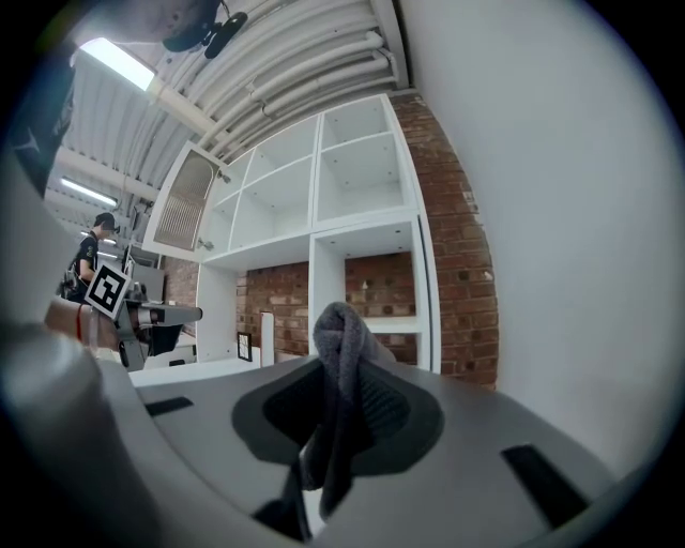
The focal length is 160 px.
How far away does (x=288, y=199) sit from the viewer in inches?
29.66

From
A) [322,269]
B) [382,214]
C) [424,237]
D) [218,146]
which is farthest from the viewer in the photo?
[218,146]

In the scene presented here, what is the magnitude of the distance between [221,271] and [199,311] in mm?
712

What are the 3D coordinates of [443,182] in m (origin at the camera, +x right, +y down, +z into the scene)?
(0.475, -0.440, 0.649)

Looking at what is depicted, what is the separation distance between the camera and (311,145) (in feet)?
2.396

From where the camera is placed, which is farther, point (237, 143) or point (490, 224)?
point (237, 143)

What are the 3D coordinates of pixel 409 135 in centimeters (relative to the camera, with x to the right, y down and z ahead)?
(38.4, -82.9, 75.4)

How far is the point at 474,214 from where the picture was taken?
580 millimetres

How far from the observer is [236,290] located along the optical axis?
33.88 inches

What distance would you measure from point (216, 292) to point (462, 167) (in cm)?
144.7

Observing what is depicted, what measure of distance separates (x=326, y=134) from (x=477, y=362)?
1.127 meters

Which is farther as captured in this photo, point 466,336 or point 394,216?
point 466,336

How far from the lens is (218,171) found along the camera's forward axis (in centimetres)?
74.3

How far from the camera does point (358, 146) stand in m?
0.475

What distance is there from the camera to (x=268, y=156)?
30.59 inches

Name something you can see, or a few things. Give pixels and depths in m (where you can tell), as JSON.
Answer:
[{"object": "dark grey cloth", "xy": [345, 335], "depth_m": 0.097}, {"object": "person", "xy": [91, 256]}]

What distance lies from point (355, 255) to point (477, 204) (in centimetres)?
60.7

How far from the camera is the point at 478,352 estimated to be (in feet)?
1.596
